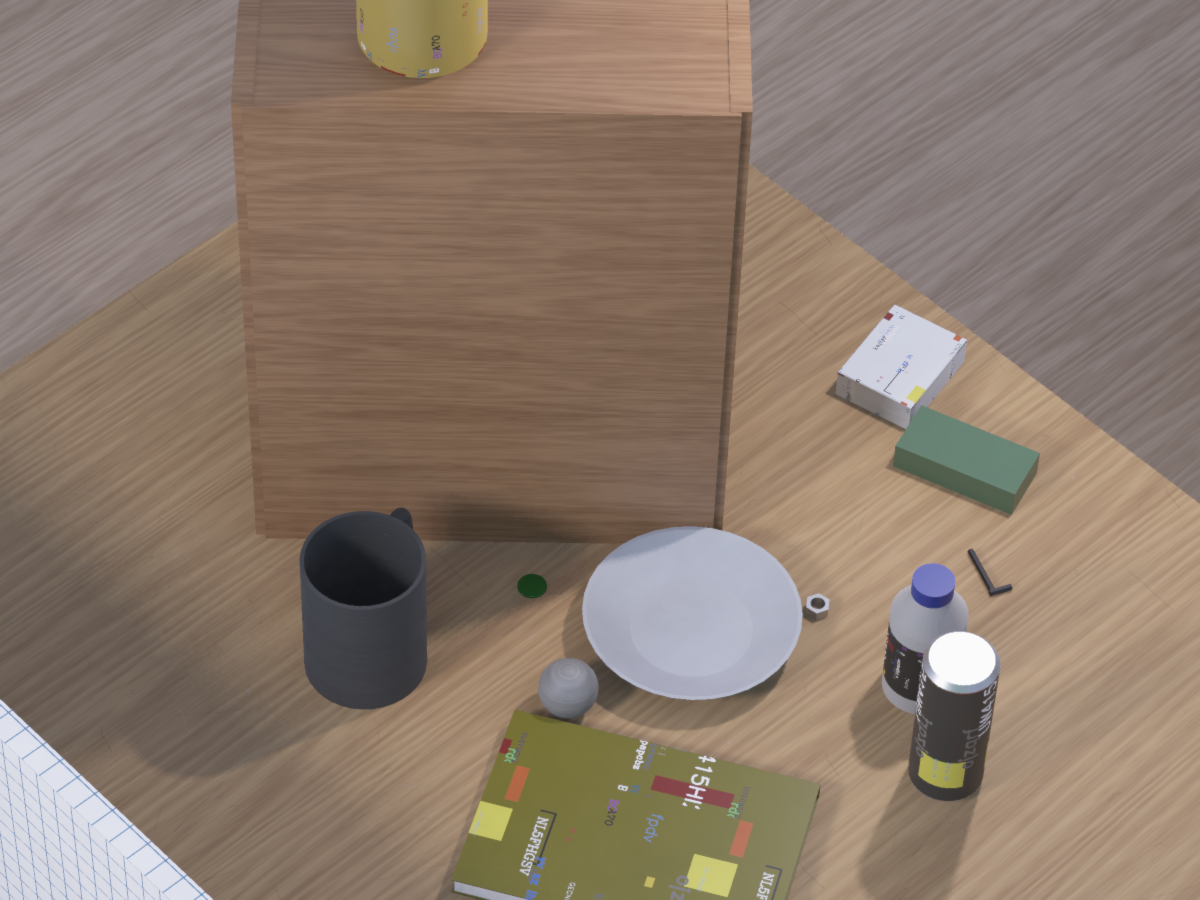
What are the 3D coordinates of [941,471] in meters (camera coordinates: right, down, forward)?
(0.253, 0.016, 3.183)

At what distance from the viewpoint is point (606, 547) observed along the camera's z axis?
3149 mm

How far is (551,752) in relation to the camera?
3008mm

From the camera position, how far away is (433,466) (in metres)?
3.084

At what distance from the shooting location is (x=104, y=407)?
322.5cm

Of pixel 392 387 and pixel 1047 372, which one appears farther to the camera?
pixel 1047 372

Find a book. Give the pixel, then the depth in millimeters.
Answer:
[629,821], 2972 millimeters

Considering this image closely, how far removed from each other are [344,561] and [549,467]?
0.163 m

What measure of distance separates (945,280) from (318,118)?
1.866m

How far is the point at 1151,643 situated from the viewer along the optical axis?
3103mm

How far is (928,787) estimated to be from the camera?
299.7 cm

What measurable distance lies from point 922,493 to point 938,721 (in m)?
0.295

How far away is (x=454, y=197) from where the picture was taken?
2.871 metres

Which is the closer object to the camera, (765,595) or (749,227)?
(765,595)

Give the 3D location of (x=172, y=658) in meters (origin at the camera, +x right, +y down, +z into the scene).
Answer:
(-0.306, 0.149, 3.073)

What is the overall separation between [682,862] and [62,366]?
65.1 cm

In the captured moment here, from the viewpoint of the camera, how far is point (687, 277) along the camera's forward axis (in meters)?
2.931

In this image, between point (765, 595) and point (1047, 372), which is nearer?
point (765, 595)

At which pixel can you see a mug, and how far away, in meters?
(364, 608), 2.961 meters
